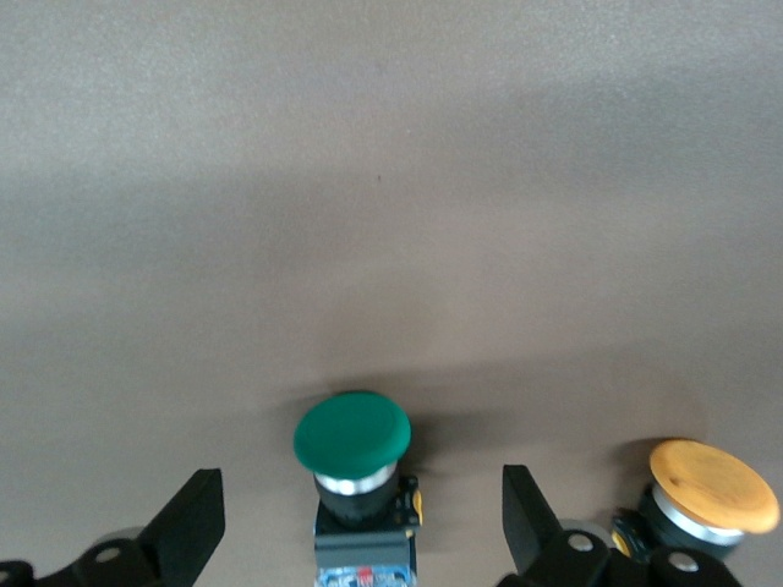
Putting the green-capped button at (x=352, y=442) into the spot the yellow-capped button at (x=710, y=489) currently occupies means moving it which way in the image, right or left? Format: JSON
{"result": "right"}
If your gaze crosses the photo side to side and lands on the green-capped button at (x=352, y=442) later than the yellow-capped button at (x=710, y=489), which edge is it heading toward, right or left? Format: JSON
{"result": "left"}
